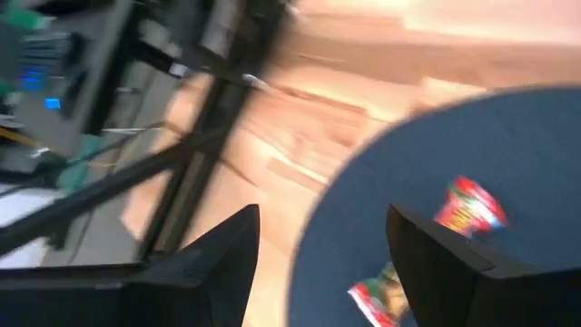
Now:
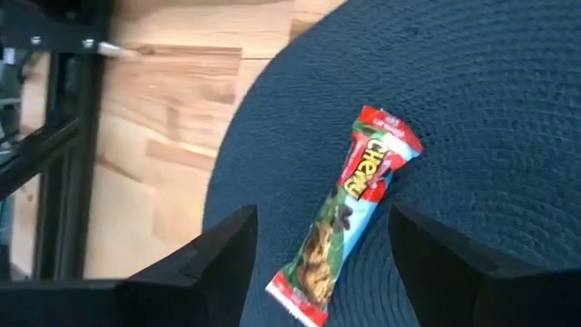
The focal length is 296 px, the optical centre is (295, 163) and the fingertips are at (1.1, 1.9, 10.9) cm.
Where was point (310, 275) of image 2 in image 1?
[390, 290]
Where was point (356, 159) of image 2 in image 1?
[448, 212]
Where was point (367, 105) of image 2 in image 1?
[461, 175]
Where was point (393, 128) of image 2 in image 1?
[481, 198]
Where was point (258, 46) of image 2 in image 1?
[381, 111]
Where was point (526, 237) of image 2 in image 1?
out of view
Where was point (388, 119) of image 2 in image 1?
[479, 190]
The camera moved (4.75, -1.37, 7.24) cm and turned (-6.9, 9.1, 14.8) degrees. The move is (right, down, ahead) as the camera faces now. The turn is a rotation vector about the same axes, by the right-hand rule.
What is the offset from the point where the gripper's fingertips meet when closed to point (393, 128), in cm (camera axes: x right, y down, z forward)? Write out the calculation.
Same point in image 1: (481, 198)
Lens distortion: small, but the point shifts too little to triangulate reliably
Depth by eye ≈ 15.8 cm
Right of the camera = (x - centre x) × depth / focal length = (393 - 295) × 15.8 / 296 = 5.2 cm
Down from the camera = (y - centre y) × depth / focal length = (128 - 163) × 15.8 / 296 = -1.9 cm
From the fingertips = (right, down, depth) - fingertips = (5.2, -1.9, 15.8) - (1.1, 1.9, 10.9) = (4.1, -3.8, 4.9) cm
Between the fingers? no
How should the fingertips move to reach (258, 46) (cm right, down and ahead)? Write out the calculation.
Same point in image 1: (381, 111)
Lens distortion: small
With the camera's turn undone = (381, 111) rotated by (6.9, -9.1, -14.8) degrees = (314, 61)
Shift in x = 314 - 258 = 56 px
Pixels from centre = 314 - 295 = 19 px
Depth = (focal length × move right - pixels from centre × move ahead) / shift = (296 × 4.75 - 19 × 7.24) / 56 = (1406 - 137.56) / 56 = 1268.44 / 56 = 22.7 cm
Right of the camera = (x - centre x) × depth / focal length = (258 - 295) × 22.7 / 296 = -2.8 cm
Down from the camera = (y - centre y) × depth / focal length = (46 - 163) × 22.7 / 296 = -9.0 cm
From the fingertips = (right, down, depth) - fingertips = (-2.8, -9.0, 22.7) - (1.1, 1.9, 10.9) = (-3.9, -10.9, 11.8) cm
Between the fingers? no
